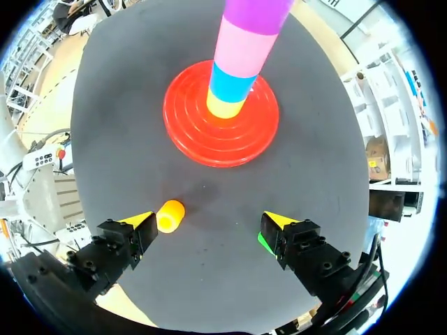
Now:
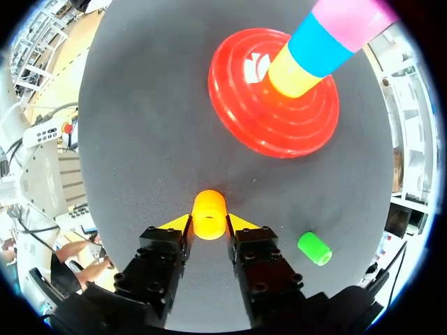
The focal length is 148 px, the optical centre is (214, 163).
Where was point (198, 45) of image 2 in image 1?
[156, 83]
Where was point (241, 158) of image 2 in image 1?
[193, 172]
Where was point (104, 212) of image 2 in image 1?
[97, 224]
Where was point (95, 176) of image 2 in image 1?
[88, 195]
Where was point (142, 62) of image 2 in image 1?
[115, 101]
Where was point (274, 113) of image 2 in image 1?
[213, 134]
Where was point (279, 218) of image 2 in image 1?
[234, 218]
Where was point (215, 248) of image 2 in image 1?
[185, 246]
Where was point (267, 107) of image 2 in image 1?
[206, 130]
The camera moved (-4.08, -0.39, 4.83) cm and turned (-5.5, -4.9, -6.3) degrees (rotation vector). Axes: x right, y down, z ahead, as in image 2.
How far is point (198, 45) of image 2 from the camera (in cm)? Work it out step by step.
In image 1: (156, 83)
Lens distortion: too large to triangulate
Depth by eye ≈ 14.5 cm
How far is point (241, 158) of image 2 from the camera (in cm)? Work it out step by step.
In image 1: (193, 172)
Lens distortion: small
Corrected for the turn = (193, 172) rotated by (5.5, 4.9, 6.3) degrees = (206, 156)
Shift in x = 206 − 241 = -35 px
Pixels from centre = 206 − 214 = -8 px
Depth = (focal length × move right − pixels from centre × move ahead) ÷ shift = (148 × (-4.08) − (-8) × 4.83) ÷ (-35) = (-603.84 − (-38.64)) ÷ (-35) = -565.2 ÷ (-35) = 16.1 cm
